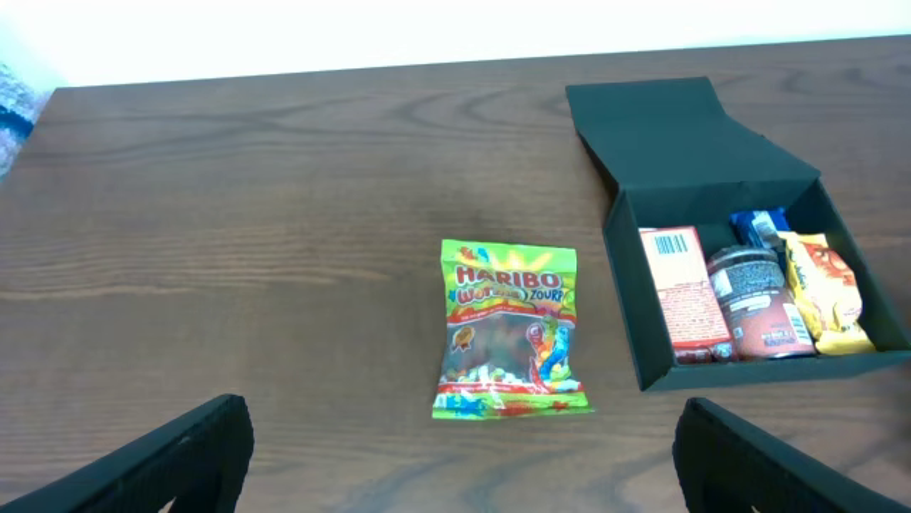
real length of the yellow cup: Not visible
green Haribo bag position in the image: (508, 328)
